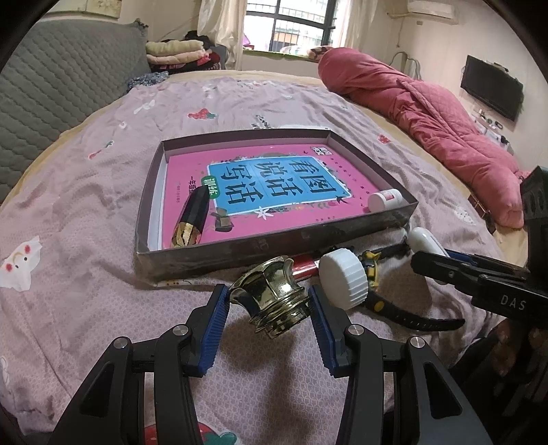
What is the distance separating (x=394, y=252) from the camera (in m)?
0.203

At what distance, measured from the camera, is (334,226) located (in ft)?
0.588

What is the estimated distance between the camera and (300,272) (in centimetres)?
18.0

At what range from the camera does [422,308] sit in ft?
0.527

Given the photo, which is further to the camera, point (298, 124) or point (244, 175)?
point (298, 124)

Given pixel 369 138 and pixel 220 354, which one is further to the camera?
pixel 369 138

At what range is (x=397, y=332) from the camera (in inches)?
5.65

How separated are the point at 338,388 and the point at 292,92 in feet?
2.742

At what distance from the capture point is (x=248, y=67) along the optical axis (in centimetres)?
211.3

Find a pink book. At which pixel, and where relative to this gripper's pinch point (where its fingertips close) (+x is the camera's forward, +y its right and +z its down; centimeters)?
[274,185], offset (12.2, 0.5, -9.5)

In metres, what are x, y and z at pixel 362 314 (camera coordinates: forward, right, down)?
(0.157, 0.077, 0.067)

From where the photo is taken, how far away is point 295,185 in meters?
0.258

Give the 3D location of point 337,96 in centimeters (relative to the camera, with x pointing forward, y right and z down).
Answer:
(74.4, 28.9, -60.3)

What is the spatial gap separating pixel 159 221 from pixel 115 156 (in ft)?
0.708

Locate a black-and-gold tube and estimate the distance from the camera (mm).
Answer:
[192, 219], 172 mm

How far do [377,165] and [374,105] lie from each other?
2.694ft

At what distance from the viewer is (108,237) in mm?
170

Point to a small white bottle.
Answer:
[385, 199]

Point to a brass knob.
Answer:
(271, 296)

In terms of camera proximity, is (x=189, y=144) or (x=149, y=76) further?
(x=149, y=76)

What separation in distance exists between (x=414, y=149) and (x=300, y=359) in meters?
0.720

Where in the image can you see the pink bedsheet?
(86, 212)
